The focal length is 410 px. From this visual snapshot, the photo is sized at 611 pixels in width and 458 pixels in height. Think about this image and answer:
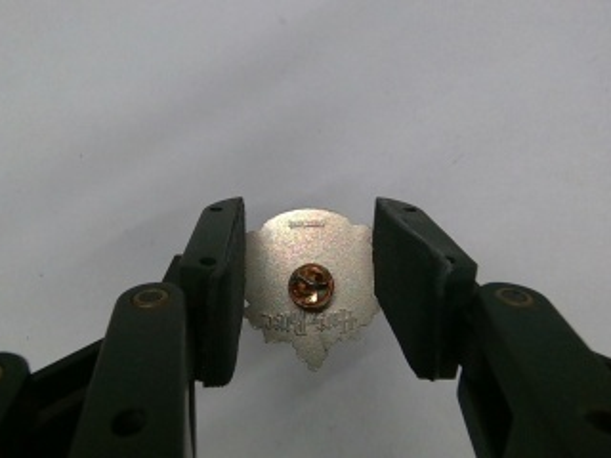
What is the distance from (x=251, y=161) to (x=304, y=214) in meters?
0.045

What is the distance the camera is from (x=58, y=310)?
136 mm

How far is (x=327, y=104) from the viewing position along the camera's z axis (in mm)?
150

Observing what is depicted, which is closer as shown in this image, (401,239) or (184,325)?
(184,325)

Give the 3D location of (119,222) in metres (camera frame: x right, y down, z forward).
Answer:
(-0.065, -0.002, 0.141)

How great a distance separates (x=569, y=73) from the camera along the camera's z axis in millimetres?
157

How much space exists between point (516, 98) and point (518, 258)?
0.192 feet

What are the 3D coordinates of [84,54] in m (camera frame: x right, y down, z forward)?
(-0.081, -0.065, 0.147)

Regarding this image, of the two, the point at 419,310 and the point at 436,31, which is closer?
the point at 419,310

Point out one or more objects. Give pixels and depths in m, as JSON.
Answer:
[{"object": "white table", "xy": [69, 115], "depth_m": 0.144}, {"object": "small silver pin badge", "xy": [314, 287], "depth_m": 0.106}]

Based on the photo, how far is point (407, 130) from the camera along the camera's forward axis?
5.94 inches

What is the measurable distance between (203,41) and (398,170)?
8.6 centimetres

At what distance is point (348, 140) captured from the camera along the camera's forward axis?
14.9 cm

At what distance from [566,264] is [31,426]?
160mm

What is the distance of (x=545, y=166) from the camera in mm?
152

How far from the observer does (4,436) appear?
5.0 cm

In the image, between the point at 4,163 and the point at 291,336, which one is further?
the point at 4,163

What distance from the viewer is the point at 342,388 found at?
138 mm
